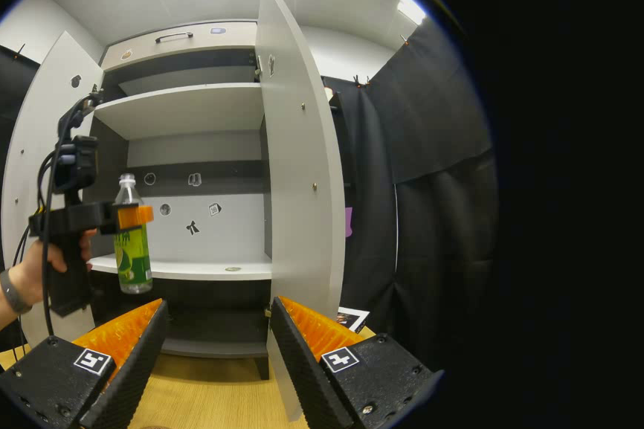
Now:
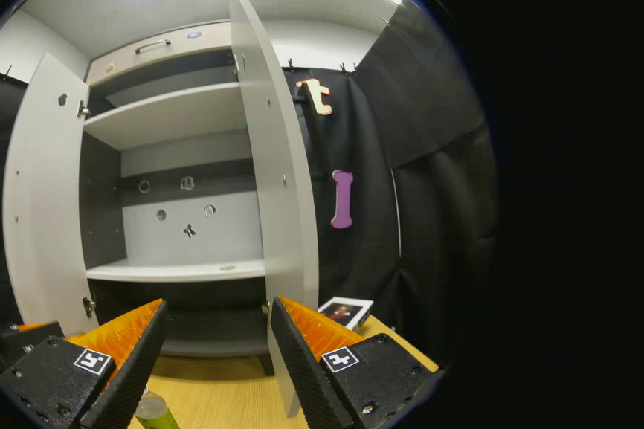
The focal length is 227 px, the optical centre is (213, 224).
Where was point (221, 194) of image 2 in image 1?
[228, 193]
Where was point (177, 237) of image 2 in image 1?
[179, 233]
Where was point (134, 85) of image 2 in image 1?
[151, 76]
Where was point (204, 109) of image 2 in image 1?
[223, 106]
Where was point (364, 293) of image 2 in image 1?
[358, 304]
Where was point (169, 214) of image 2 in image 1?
[173, 209]
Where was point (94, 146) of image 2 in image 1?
[102, 133]
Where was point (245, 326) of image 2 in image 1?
[244, 328]
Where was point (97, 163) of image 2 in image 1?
[104, 151]
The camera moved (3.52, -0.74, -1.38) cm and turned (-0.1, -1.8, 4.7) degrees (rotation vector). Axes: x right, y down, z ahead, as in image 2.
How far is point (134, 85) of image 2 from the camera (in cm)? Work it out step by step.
In image 1: (151, 76)
Lens distortion: too large to triangulate
Depth by eye ≈ 54.5 cm
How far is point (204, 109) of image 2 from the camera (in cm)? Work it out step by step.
In image 1: (223, 106)
Lens distortion: too large to triangulate
Depth by eye ≈ 52.6 cm
